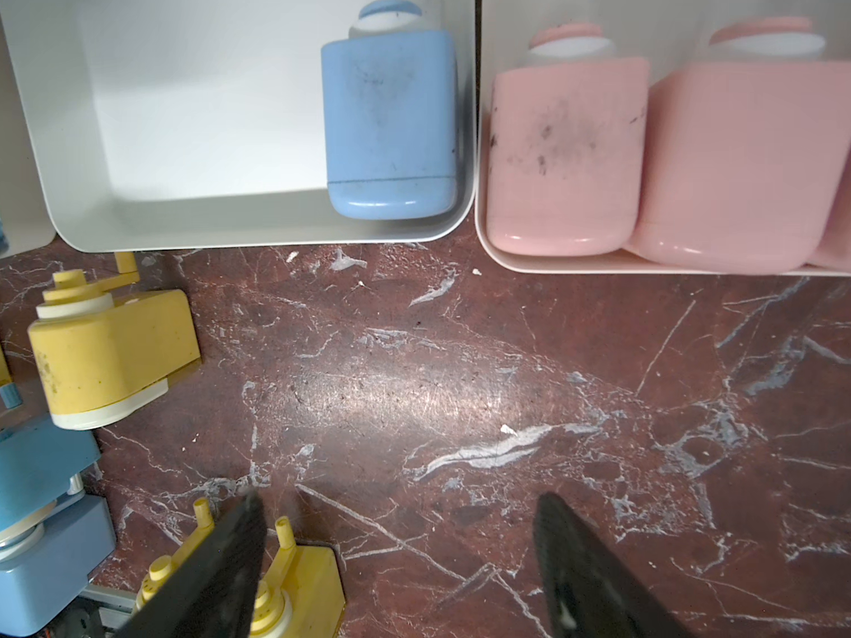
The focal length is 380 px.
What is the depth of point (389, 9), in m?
0.144
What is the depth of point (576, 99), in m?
0.131
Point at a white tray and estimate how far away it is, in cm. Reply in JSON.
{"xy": [168, 63], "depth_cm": 24.3}
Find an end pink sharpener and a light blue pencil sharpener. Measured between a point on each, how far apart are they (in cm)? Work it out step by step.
End pink sharpener: at (568, 103), depth ≈ 13.2 cm
Light blue pencil sharpener: at (389, 70), depth ≈ 14.2 cm
Difference across the image ≈ 6.5 cm
Depth difference = 14.2 - 13.2 = 1.0 cm
Straight-line distance = √(difference across the image² + depth difference²) = √(6.5² + 1.0²) = 6.6 cm
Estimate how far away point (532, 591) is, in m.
0.273
